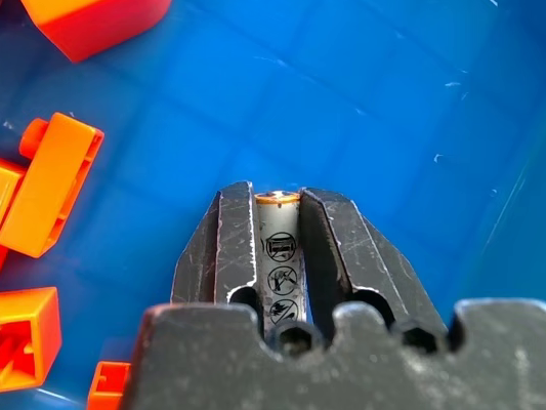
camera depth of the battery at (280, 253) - 10 cm
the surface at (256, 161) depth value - 13 cm
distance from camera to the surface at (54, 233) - 10 cm
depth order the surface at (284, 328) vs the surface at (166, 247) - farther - The surface at (166, 247)
